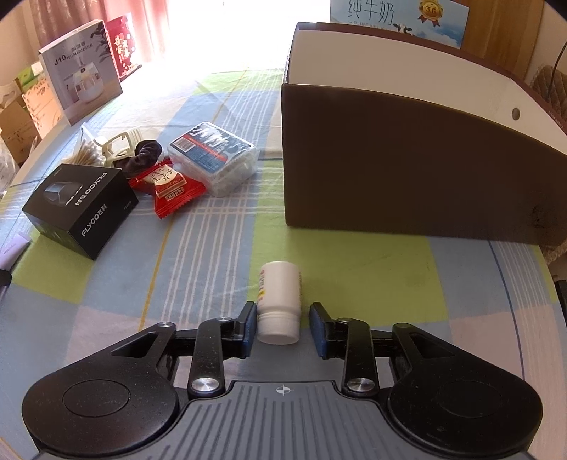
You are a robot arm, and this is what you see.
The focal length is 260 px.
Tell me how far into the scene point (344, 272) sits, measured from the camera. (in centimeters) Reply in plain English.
Its depth is about 19.1 centimetres.
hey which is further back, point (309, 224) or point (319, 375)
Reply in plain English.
I think point (309, 224).
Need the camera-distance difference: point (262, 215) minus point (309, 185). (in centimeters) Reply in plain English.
That's about 5.1 centimetres.
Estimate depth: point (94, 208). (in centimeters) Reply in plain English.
Depth: 18.6 centimetres.
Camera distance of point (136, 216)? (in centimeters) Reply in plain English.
I'd say 22.7 centimetres.
